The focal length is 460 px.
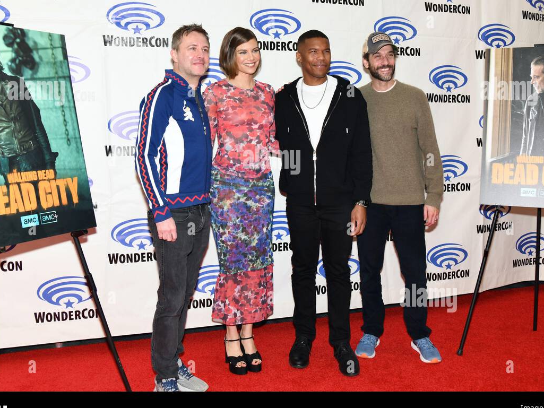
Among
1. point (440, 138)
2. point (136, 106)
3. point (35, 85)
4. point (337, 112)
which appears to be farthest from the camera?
point (440, 138)

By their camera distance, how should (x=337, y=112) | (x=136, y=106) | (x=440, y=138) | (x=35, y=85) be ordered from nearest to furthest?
(x=35, y=85)
(x=337, y=112)
(x=136, y=106)
(x=440, y=138)

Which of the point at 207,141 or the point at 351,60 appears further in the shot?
the point at 351,60

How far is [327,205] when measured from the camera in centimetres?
257

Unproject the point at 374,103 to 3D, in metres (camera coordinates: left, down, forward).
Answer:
(-0.62, -0.60, 2.73)

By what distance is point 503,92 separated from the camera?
9.06 feet

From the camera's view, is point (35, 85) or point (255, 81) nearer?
point (35, 85)

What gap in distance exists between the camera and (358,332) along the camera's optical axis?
10.8 feet

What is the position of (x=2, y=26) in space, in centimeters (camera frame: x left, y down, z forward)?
(116, -77, 196)

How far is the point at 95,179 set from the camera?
3.15 meters

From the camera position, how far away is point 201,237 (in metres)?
2.41

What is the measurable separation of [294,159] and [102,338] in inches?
74.4

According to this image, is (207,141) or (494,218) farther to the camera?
(494,218)

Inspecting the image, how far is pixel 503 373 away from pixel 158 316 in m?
1.93

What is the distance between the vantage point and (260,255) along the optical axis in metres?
2.62

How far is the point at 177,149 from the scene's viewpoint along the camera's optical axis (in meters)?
2.24

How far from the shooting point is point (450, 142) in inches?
150

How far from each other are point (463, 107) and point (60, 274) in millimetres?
3349

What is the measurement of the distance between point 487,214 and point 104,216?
3.12 meters

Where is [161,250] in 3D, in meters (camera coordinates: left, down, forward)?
(0.55, 0.23, 2.28)

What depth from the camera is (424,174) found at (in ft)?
9.37

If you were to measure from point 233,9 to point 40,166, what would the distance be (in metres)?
1.87

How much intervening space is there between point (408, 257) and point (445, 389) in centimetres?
73
